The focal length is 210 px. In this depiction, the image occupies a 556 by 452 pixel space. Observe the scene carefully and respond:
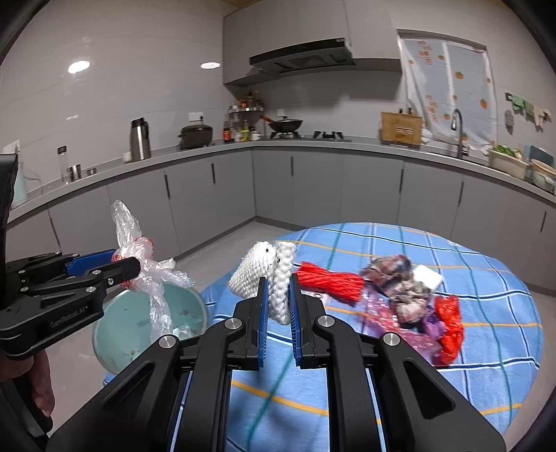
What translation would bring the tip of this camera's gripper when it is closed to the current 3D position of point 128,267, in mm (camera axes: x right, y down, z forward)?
(-122, -4, 16)

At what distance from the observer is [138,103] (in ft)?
4.235

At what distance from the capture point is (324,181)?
1.518 metres

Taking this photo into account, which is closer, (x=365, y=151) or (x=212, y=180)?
(x=365, y=151)

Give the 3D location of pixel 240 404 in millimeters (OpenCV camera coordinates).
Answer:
(-34, 173, 157)

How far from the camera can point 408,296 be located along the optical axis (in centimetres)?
24.8

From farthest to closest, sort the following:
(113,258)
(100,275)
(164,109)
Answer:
(164,109), (113,258), (100,275)

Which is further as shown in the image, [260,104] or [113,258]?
[260,104]

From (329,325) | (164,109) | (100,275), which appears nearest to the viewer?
(329,325)

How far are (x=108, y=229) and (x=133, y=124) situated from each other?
62.9 centimetres

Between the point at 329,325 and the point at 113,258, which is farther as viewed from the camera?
the point at 113,258

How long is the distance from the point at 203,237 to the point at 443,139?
215.1 cm

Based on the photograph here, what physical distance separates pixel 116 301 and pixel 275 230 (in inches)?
64.50

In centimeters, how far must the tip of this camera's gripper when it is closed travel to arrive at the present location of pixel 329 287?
20.1

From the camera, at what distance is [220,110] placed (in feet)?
6.594

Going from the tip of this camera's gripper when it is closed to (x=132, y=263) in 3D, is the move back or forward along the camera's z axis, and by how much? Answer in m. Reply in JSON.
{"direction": "forward", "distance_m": 0.021}

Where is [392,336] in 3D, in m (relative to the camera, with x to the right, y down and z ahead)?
(0.043, 0.040, 0.064)

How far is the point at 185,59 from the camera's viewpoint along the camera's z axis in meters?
1.463

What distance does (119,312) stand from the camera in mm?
312

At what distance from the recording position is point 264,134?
2290mm

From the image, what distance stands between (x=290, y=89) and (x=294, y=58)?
48.5 centimetres

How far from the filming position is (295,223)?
182.2 centimetres

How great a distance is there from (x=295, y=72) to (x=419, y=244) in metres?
2.090

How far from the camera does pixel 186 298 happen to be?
36.5cm

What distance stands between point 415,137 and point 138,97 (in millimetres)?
2300

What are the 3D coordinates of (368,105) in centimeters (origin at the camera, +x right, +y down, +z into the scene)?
(83.2, -109.2, 154.9)

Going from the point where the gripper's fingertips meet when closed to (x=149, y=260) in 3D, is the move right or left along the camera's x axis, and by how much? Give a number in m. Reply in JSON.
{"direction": "left", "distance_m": 0.114}
